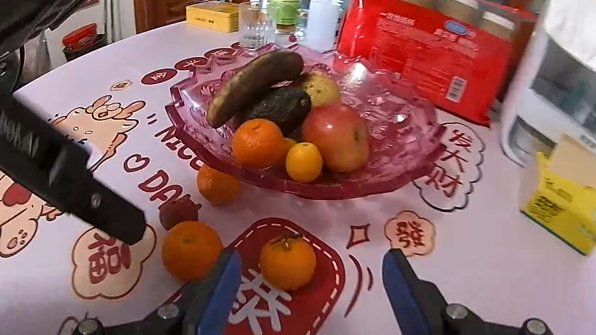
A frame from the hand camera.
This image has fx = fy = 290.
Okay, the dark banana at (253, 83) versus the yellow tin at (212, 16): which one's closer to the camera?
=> The dark banana.
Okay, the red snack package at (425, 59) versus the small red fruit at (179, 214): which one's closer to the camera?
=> The small red fruit.
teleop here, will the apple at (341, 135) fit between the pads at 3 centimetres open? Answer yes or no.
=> No.
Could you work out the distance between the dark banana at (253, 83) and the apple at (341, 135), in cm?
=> 9.2 centimetres.
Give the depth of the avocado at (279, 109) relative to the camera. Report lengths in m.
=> 0.265 metres.
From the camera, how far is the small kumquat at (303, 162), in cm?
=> 24.4 centimetres.
